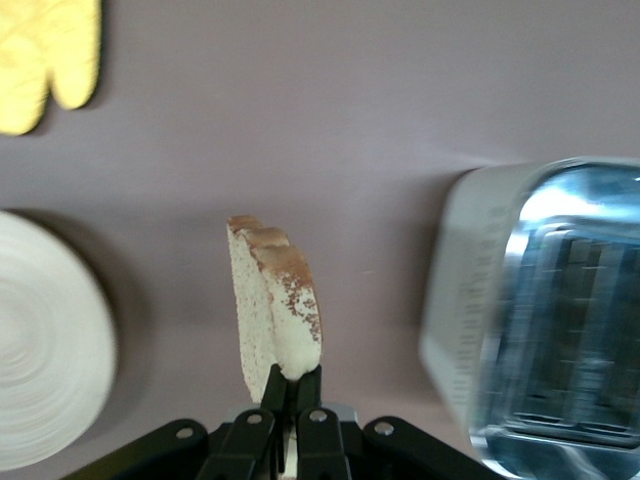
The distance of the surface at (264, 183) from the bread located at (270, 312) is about 318 mm.
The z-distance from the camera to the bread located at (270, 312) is 143 mm.
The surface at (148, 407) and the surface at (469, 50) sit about 558 mm from each other.
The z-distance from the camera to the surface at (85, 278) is 430 mm.
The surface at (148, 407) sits 486 mm from the camera.
